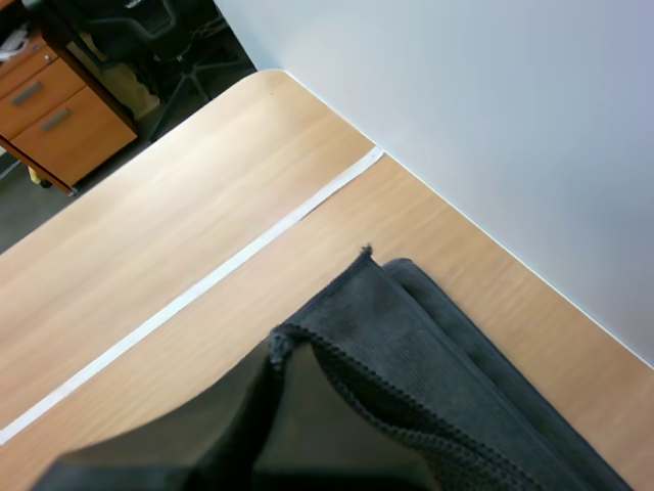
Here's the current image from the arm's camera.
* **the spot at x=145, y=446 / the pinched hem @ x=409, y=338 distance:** 6.4 inches
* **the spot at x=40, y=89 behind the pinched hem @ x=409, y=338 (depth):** 55.2 inches
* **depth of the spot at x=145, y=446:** 2.2 inches
